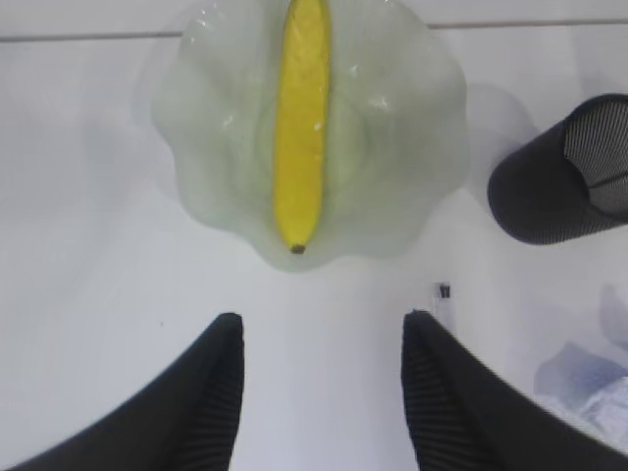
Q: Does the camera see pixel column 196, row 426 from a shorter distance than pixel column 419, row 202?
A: Yes
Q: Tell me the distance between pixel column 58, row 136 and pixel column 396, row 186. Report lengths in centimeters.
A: 25.7
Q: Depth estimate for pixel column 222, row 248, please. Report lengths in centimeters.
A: 35.9
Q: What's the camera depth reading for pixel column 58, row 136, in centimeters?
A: 36.6
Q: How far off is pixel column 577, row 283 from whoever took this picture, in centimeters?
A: 37.5
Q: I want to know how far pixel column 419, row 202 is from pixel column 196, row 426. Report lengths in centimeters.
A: 28.0
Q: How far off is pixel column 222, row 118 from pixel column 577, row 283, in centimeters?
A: 30.0
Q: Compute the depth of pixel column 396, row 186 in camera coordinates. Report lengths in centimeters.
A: 36.3
